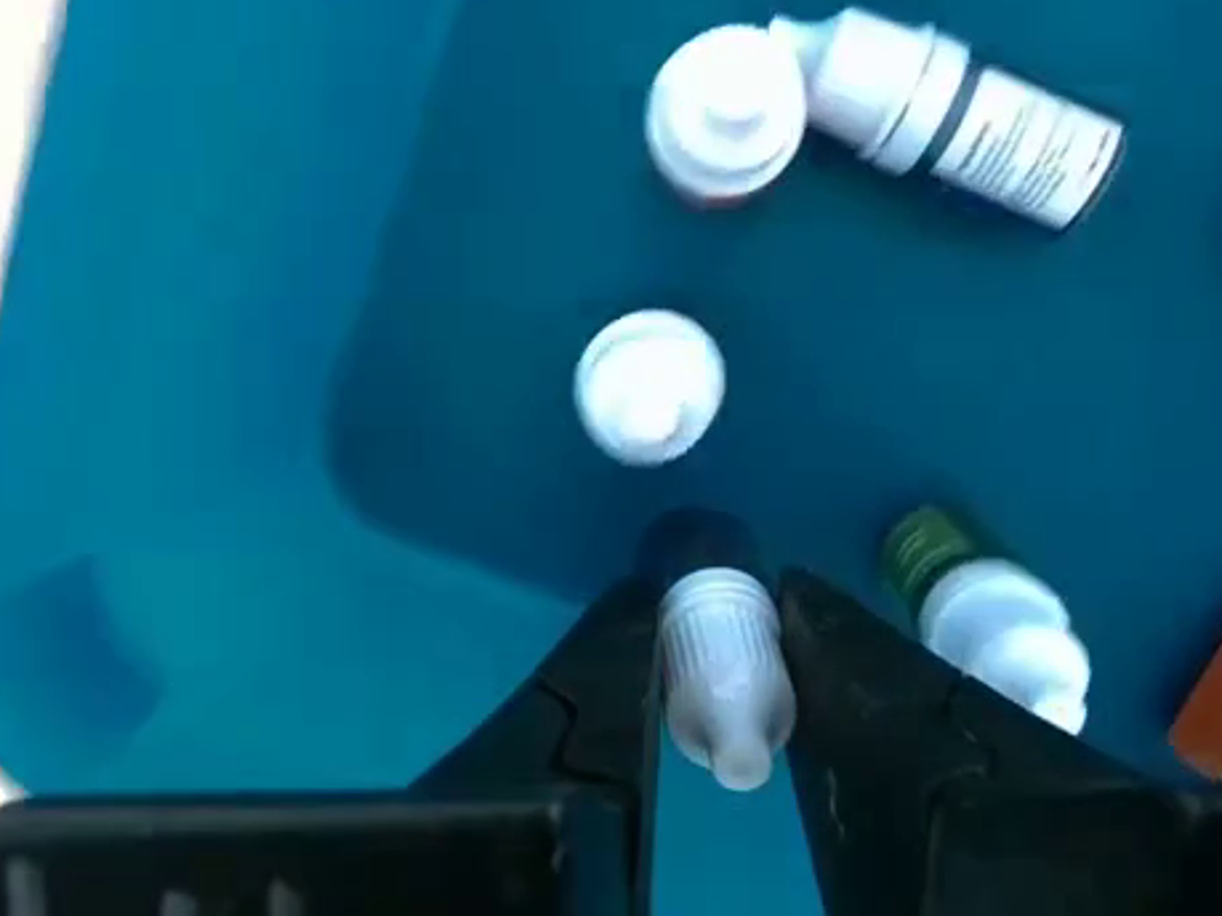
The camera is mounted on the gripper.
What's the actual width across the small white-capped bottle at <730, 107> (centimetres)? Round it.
2
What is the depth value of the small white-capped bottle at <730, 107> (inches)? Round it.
4
